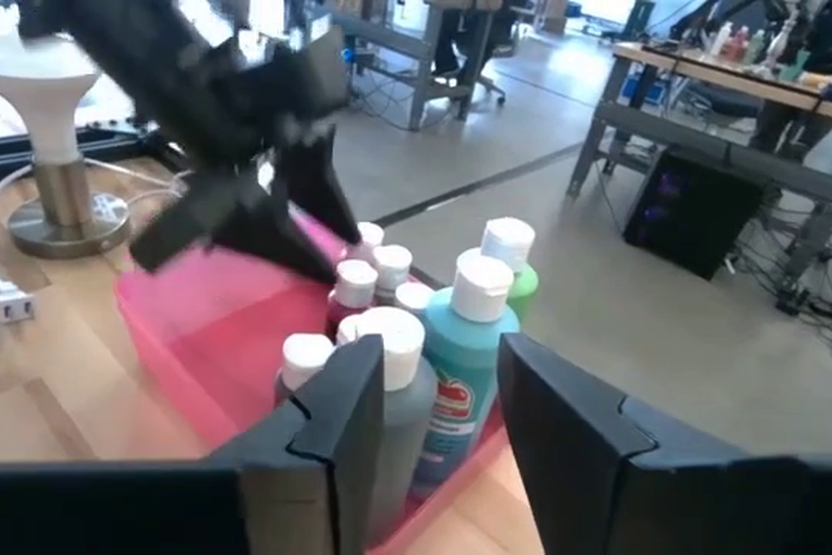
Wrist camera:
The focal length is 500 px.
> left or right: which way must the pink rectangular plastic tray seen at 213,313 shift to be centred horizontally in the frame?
right
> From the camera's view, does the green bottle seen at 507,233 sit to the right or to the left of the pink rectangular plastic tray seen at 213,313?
right
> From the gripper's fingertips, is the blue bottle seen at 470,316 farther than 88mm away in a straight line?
Yes
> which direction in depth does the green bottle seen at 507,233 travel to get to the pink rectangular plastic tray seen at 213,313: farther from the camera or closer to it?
farther
